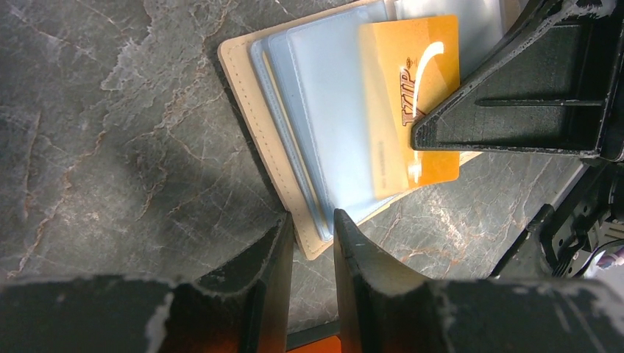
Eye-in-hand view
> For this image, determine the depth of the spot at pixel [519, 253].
25.4cm
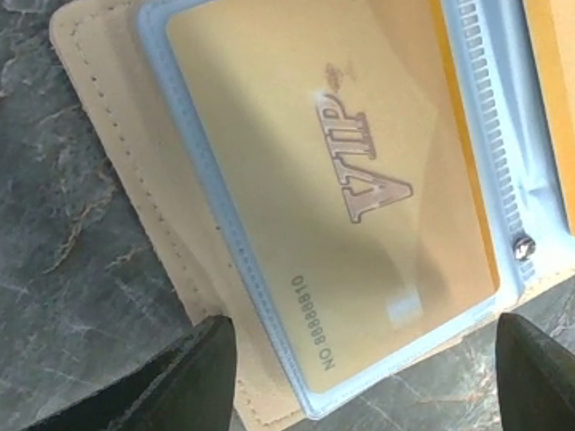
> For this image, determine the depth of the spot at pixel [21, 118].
13.3cm
